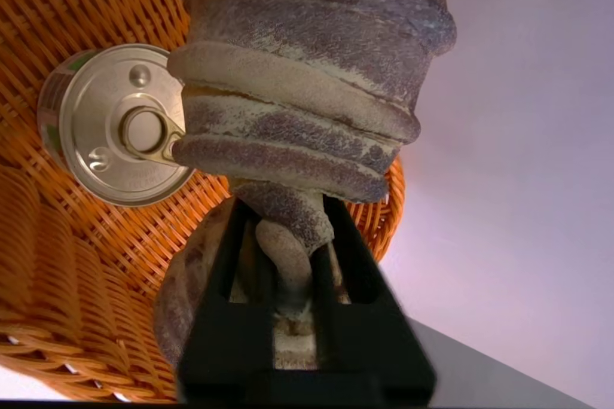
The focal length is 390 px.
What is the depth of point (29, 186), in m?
0.167
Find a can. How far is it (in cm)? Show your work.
Location: (109, 107)
Endpoints: (103, 49), (122, 205)
Span in the image = √((122 − 103)² + (205 − 49)²) = 157 px
Actual span ≈ 6.2 cm
Distance from the camera = focal length × actual span / span in the image = 390 × 6.2 / 157 = 15.4 cm
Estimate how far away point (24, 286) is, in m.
0.121
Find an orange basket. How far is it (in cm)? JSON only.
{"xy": [16, 266], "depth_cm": 12.4}
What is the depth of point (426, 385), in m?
0.062
